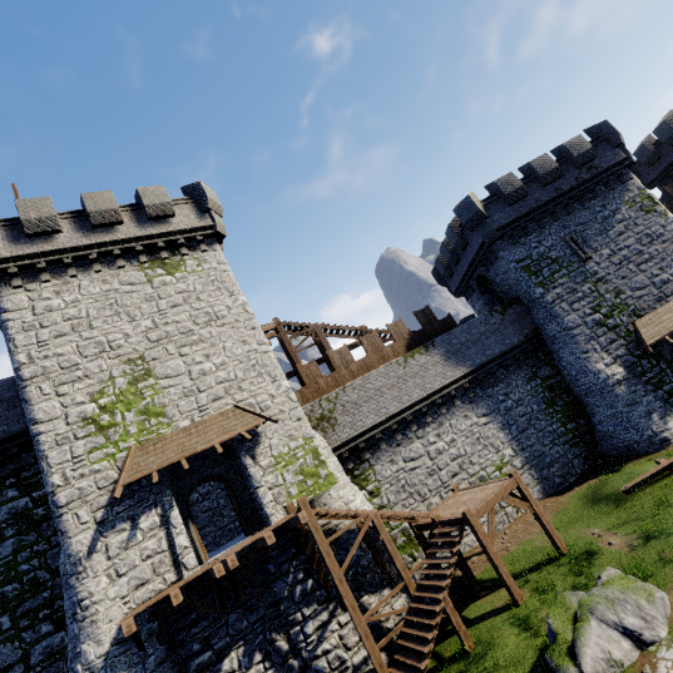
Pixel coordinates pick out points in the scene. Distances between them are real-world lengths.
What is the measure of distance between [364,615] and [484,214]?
21267mm

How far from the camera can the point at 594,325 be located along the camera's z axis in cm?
2293

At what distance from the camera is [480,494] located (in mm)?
16949

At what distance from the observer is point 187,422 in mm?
16593

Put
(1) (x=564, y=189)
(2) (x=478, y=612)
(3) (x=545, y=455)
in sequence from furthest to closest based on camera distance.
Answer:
(1) (x=564, y=189)
(3) (x=545, y=455)
(2) (x=478, y=612)

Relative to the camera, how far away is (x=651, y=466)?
1897 centimetres

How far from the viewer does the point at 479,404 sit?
2311cm

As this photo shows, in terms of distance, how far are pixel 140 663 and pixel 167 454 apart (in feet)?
20.2

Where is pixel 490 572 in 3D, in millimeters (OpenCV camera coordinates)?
(6352, 9688, 17164)

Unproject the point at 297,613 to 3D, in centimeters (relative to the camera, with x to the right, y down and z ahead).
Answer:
(-141, 992, 1492)

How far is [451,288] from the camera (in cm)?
3408

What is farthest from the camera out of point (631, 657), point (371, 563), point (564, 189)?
point (564, 189)

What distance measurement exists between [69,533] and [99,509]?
1.03 m

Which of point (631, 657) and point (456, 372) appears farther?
point (456, 372)

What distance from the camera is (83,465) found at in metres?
14.6

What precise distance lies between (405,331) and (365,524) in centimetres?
1185

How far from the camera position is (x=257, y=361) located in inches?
747

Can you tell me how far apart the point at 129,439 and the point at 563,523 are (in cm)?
1903

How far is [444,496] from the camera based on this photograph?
2100 centimetres

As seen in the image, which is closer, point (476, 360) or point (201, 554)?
point (201, 554)

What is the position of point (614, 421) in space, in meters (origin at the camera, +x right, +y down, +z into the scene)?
(14.78, 4.49, 21.80)

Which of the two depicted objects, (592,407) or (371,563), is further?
(592,407)

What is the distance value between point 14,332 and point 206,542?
14.0 metres
